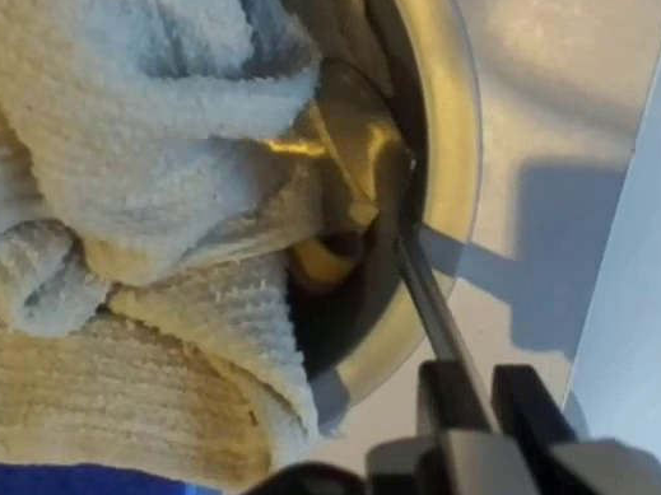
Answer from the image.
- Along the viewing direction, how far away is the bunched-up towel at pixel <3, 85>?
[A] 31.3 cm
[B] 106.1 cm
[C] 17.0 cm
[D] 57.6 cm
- [C]
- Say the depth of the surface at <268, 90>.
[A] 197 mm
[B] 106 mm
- [A]
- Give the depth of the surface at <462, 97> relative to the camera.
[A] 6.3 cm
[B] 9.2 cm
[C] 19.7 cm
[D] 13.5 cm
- [C]
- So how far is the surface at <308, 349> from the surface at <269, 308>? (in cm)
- 1.8 cm
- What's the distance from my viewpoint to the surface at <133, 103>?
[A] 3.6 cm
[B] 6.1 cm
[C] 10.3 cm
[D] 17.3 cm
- [D]
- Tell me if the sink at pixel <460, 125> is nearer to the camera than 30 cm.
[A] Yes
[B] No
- [A]
